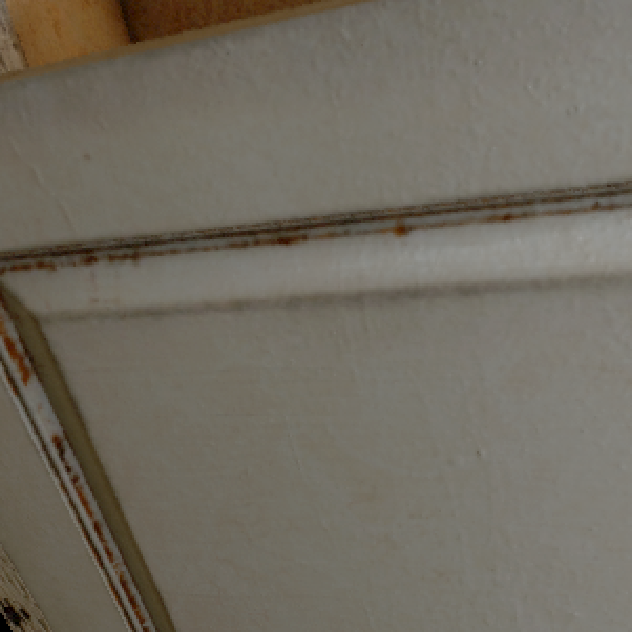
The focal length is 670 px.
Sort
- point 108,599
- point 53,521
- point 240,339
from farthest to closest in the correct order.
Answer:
point 108,599 > point 53,521 > point 240,339

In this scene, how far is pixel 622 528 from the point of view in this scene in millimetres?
640

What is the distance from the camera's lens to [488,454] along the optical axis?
62 cm

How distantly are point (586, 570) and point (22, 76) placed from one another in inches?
26.8

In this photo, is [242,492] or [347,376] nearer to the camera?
[347,376]

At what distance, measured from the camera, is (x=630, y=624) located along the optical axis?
0.70 m

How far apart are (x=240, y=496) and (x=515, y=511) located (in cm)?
28

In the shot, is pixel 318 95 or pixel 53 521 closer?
pixel 318 95

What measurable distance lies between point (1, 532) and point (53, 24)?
2.28 ft

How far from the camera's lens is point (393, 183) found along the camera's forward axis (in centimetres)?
51

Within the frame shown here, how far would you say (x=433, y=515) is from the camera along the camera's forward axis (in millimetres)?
677

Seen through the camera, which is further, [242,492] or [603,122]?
[242,492]

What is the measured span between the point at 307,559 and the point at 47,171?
1.62 ft

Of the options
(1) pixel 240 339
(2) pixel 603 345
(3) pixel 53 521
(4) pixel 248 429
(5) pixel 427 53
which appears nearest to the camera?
(5) pixel 427 53

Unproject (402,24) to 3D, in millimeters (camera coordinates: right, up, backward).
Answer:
(53, 188, -450)

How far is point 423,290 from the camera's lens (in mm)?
550

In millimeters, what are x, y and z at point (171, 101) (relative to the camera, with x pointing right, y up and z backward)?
(-111, 161, -502)

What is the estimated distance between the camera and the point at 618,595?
686 mm

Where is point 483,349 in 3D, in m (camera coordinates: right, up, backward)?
(0.13, -0.03, -0.57)

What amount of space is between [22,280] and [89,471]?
26 centimetres

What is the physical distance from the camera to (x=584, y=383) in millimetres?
567

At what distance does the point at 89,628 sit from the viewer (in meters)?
0.93

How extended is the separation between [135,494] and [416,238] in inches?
17.4
